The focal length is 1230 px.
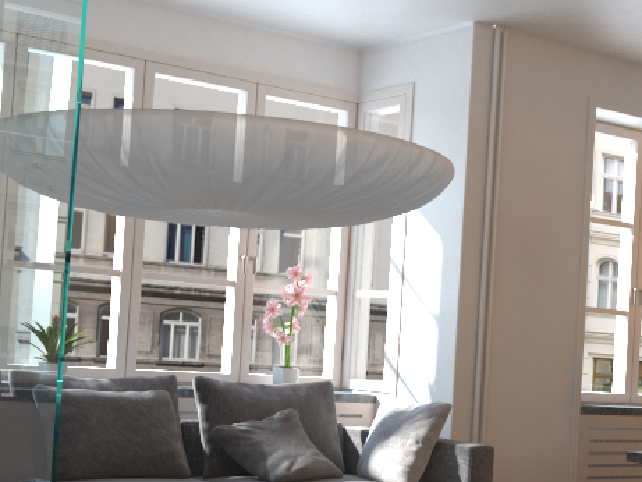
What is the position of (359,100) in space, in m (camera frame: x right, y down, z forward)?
(0.22, -0.81, 7.17)

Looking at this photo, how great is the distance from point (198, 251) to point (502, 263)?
162 ft

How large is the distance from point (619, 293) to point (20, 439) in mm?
28230

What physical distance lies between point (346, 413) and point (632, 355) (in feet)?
6.39

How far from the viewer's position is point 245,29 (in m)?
6.75

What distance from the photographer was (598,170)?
171 feet

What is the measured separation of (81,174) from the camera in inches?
135

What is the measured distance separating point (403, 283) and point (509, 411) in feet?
2.92

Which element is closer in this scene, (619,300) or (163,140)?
(163,140)

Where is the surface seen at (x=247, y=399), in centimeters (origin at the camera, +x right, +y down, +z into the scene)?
(-36, 76, 592)

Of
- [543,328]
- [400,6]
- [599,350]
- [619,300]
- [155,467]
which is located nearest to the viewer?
[155,467]

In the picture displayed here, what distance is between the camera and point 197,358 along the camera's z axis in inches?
2151

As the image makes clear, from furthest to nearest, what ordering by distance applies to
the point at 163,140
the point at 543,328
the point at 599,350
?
the point at 599,350 → the point at 543,328 → the point at 163,140

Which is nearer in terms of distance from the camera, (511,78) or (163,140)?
(163,140)

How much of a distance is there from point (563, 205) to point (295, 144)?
3.85 meters

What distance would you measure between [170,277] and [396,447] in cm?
155

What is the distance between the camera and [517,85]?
261 inches

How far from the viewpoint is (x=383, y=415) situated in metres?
5.92

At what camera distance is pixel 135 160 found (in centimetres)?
327

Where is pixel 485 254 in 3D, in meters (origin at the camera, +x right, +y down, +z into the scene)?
(0.85, 0.07, 6.40)

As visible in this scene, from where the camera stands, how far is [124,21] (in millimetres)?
6321

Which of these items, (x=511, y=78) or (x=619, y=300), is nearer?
(x=511, y=78)

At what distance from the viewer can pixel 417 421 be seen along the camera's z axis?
5.76 m
